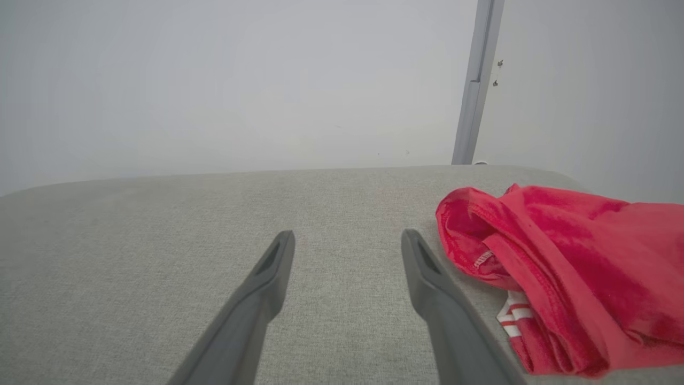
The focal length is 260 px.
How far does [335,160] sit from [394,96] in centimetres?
19.5

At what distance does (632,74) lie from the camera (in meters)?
0.572

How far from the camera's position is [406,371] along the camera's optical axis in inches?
6.87

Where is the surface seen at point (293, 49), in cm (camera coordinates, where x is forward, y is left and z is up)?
(51.9, 9.6, 28.4)

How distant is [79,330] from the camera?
21.3cm

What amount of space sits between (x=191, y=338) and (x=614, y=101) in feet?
3.072

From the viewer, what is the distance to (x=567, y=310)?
0.515 ft

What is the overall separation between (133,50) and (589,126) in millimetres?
1064

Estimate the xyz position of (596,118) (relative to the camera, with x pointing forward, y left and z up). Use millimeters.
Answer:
(628, -631, 182)

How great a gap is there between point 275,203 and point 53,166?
28.90 inches

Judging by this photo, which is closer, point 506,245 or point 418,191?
point 506,245

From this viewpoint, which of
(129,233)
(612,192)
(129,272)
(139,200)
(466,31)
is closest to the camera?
(129,272)

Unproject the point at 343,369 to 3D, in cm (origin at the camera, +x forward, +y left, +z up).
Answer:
(17.9, -0.1, -12.1)

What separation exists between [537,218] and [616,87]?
665 millimetres

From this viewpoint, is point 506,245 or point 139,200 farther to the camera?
point 139,200

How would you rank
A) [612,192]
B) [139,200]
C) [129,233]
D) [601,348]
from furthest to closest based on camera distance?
1. [612,192]
2. [139,200]
3. [129,233]
4. [601,348]

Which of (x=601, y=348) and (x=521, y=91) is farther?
(x=521, y=91)

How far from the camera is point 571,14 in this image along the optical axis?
1.713ft

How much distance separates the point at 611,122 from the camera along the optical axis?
630 mm

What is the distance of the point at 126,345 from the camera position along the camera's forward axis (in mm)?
200

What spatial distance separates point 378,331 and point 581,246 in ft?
0.542

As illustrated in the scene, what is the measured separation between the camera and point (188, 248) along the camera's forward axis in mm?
287

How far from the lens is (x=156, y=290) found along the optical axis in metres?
0.241
